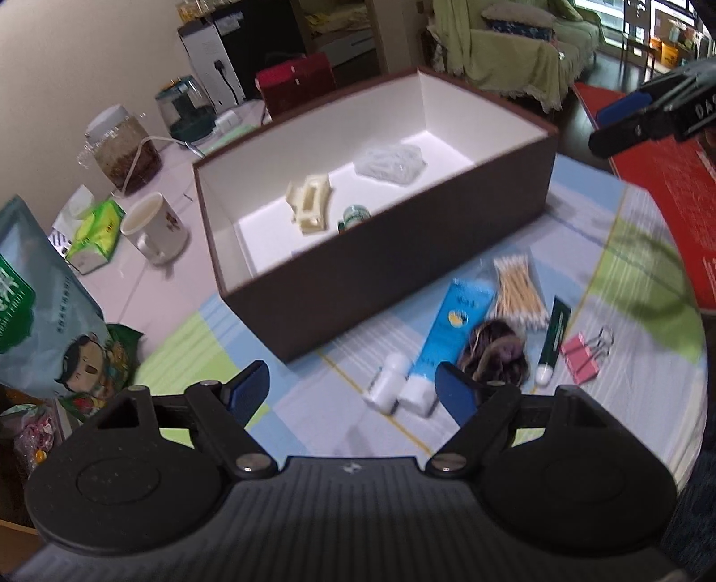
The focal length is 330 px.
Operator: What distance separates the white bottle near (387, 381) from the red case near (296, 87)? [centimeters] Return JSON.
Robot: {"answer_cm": 40.5}
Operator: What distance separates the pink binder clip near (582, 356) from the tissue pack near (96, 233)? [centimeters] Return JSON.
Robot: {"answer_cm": 75.5}
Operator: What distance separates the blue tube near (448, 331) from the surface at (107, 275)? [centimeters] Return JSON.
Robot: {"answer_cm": 57.3}
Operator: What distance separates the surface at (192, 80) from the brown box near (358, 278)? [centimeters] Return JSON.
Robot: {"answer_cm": 68.2}
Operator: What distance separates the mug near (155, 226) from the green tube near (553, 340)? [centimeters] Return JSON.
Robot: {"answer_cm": 49.2}
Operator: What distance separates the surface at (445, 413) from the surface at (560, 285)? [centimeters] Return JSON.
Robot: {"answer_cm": 17.6}
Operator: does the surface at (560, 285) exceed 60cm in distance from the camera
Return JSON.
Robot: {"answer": false}
